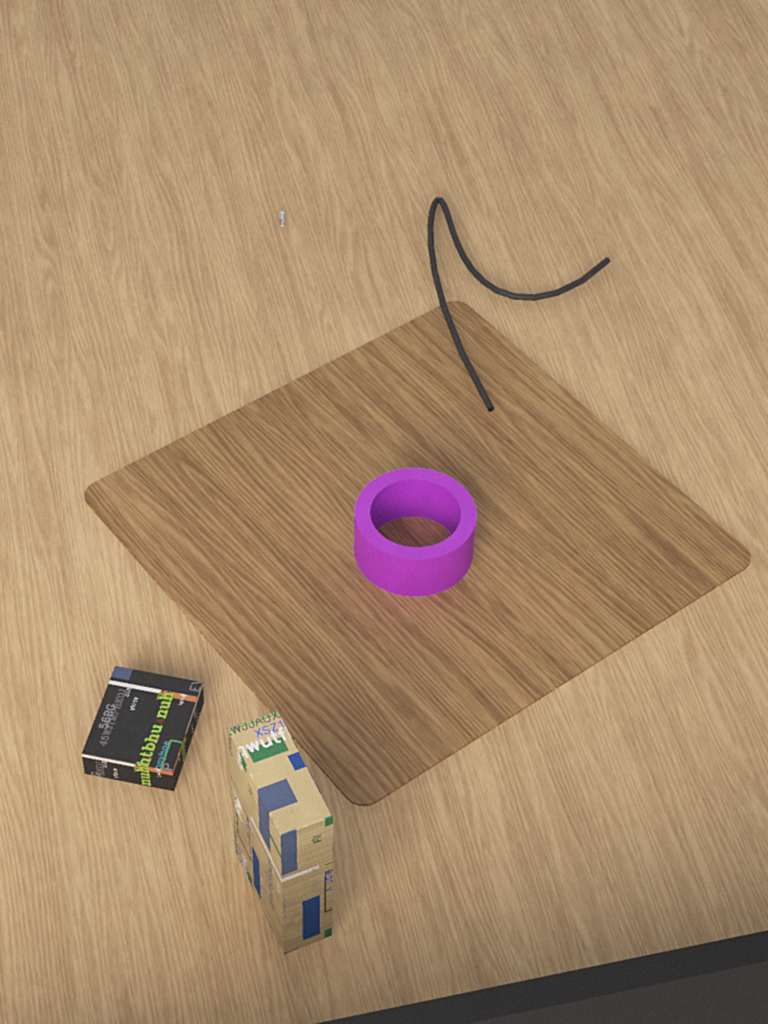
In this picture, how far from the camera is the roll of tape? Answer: Roughly 169 cm.
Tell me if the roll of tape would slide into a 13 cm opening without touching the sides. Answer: Yes.
